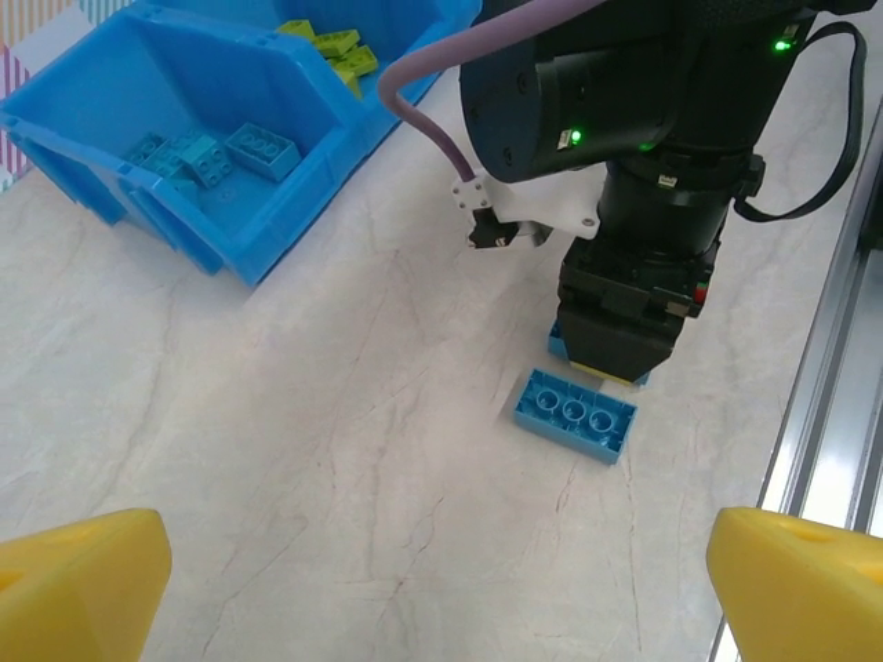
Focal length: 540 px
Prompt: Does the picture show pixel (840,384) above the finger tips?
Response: yes

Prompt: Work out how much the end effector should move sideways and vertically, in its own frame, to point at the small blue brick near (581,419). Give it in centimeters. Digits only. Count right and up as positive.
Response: 8.4, -10.7

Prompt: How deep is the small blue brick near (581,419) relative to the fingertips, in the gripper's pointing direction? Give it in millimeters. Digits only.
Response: 187

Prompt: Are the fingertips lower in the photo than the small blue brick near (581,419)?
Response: yes

